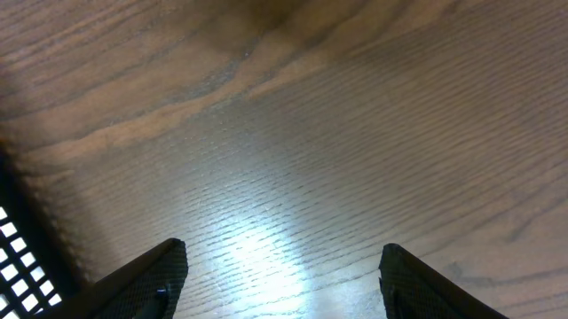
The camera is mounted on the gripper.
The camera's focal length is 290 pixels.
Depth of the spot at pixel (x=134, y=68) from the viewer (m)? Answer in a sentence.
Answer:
The spot at pixel (x=134, y=68) appears at a camera distance of 0.196 metres.
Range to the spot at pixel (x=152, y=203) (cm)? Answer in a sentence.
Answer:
Along the camera's viewing axis, the spot at pixel (x=152, y=203) is 21.8 centimetres out.
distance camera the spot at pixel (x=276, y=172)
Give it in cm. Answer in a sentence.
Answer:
Seen from the camera, the spot at pixel (x=276, y=172) lies at a depth of 21.2 centimetres.
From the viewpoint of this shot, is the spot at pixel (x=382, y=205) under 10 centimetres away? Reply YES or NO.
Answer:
NO.
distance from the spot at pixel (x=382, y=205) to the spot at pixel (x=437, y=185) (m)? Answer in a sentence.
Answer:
The segment joining the spot at pixel (x=382, y=205) and the spot at pixel (x=437, y=185) has a length of 0.044 metres.
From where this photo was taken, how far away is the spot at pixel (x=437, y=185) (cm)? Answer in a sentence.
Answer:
The estimated depth of the spot at pixel (x=437, y=185) from the camera is 21.5 centimetres.
